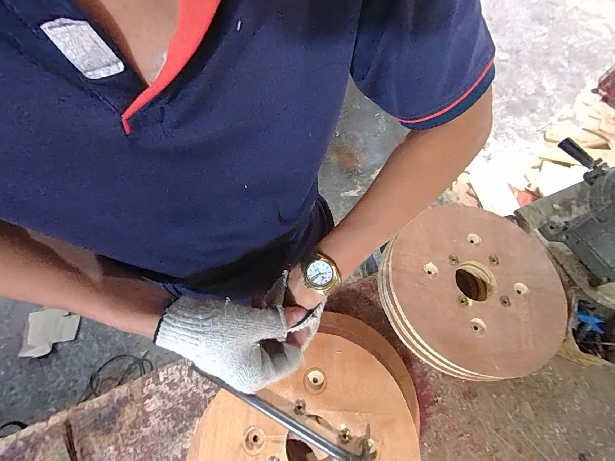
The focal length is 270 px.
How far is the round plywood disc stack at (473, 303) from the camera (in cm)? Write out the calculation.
Edges: (377, 292), (565, 292)
Actual span ≈ 37.3 cm
Span in the image = 565 - 377 = 188 px
Distance from the camera = focal length * actual span / span in the image = 270 * 37.3 / 188 = 53.6 cm
